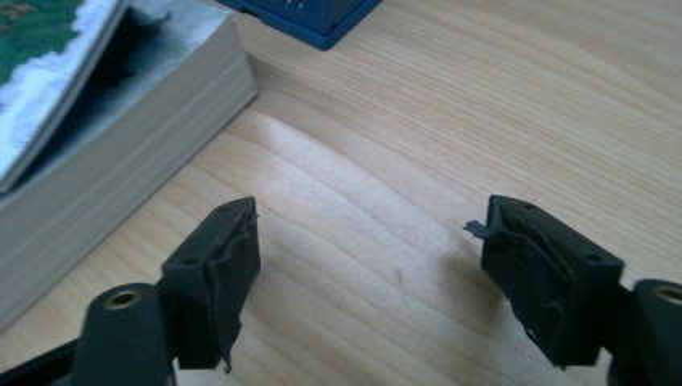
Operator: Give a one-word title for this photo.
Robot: Gripper
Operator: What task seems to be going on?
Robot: The open gripper is over a bare patch of table and holds nothing, so the task isn't clear.
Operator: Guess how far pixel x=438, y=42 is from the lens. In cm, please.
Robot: approximately 15.3 centimetres
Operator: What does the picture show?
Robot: Two black gripper fingers are open above a light wooden surface, with a thick book at the left and part of a blue object at the top.
